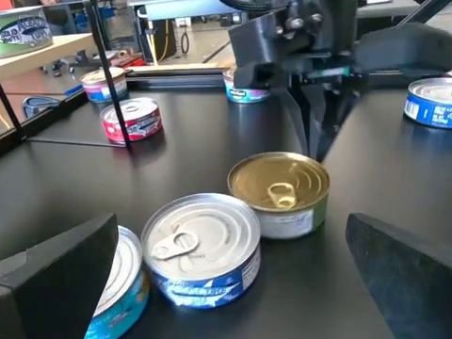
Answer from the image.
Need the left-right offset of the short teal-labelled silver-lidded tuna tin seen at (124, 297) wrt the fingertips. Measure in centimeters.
6.0 cm to the left

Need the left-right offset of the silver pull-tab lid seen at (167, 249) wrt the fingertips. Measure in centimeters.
3.7 cm to the left

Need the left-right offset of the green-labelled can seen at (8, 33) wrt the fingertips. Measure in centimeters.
18.8 cm to the left

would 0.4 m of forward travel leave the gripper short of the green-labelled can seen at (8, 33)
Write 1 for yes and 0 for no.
0

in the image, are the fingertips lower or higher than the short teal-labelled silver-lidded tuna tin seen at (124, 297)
higher

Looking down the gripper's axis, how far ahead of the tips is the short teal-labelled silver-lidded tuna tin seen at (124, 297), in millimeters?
50 mm

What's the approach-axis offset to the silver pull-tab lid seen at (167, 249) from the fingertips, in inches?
3.3 in

